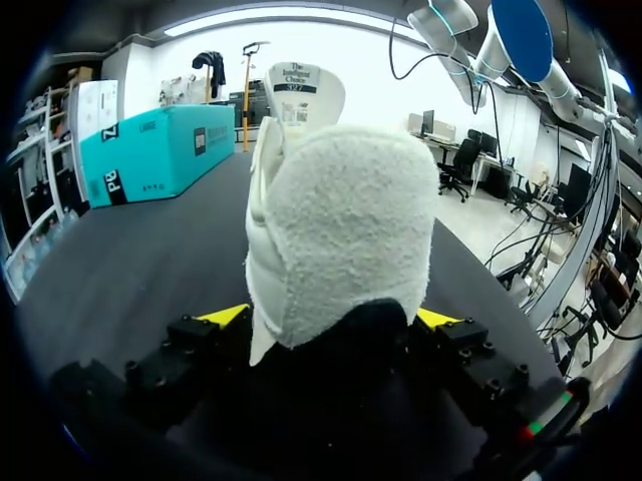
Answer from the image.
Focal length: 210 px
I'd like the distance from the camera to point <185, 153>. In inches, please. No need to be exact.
Depth: 12 in.

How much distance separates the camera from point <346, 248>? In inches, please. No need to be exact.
Roughly 2 in.

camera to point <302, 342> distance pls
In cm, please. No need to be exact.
It's 7 cm away.

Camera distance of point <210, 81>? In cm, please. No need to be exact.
Roughly 170 cm.

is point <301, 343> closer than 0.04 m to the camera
no

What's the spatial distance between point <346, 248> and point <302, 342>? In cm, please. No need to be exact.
About 4 cm apart.

